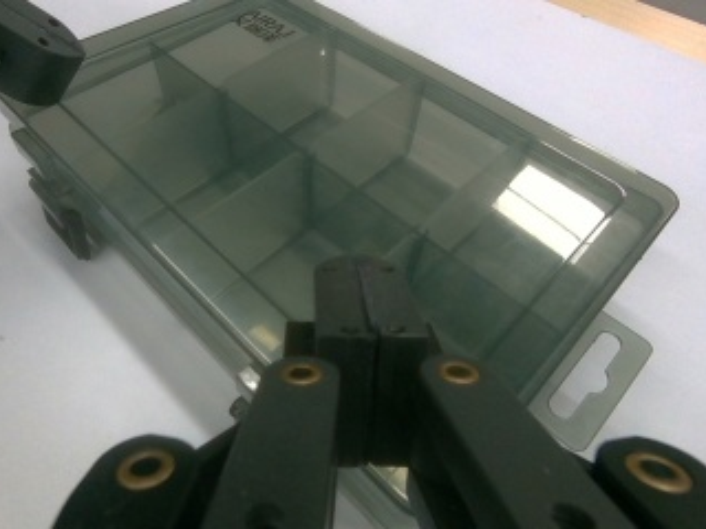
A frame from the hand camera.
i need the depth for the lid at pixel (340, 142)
7.1 inches
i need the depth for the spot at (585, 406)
5.0 inches
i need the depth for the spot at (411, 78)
7.6 inches
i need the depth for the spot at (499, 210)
6.3 inches
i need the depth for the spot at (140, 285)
6.9 inches
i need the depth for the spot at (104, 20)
10.8 inches
